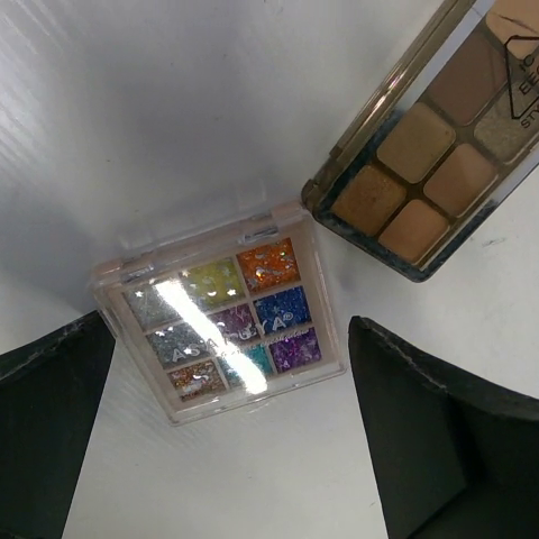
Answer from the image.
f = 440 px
**Question:** Work out how far left or right the brown eyeshadow palette at (500,78) is from the claw. [centimetres] Answer in JSON. Use signs: + is right.
**Answer:** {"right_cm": 7.6}

**Question:** what is distance of the brown eyeshadow palette at (500,78) to the camera
[centimetres] Answer in JSON.
**Answer:** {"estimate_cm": 12.0}

